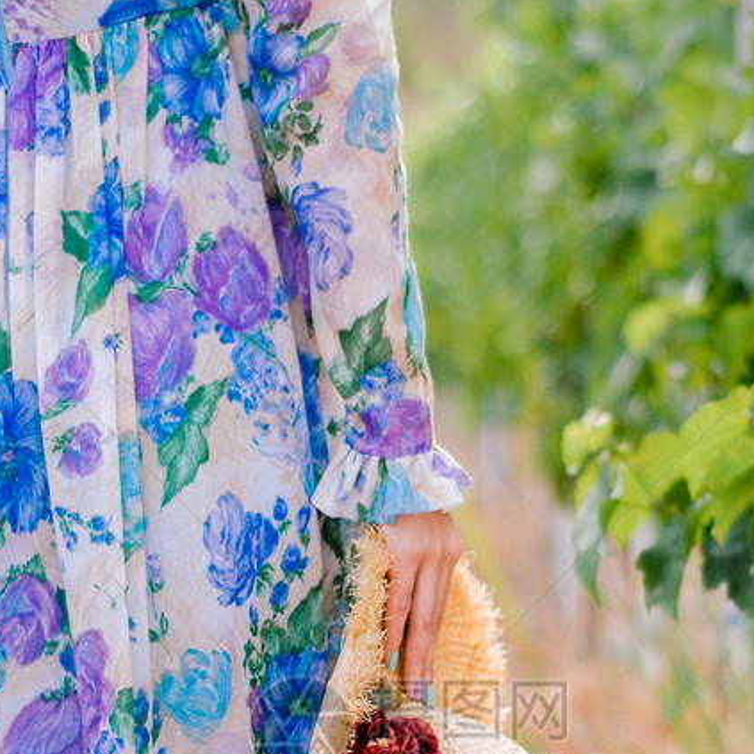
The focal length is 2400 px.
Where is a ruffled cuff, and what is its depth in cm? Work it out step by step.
Pixel: (389, 483)
Endpoints: (316, 489), (469, 478)
Apparent size = sqrt((469 - 316)^2 + (489 - 478)^2) = 153 px
Physical size ≈ 10.8 cm
Depth = focal length * physical size / apparent size = 2400 * 10.8 / 153 = 169.4 cm
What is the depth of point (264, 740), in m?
1.747
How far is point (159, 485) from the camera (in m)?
1.697
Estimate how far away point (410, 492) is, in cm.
167.6
